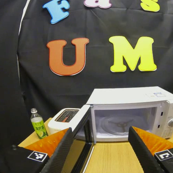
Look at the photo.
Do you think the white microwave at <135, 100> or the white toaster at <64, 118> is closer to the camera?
the white microwave
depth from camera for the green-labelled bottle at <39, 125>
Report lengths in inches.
18 inches
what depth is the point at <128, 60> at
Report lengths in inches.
27 inches
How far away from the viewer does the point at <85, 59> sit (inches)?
28 inches
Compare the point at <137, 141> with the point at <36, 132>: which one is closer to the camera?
the point at <137, 141>
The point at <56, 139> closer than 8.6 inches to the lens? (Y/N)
Y
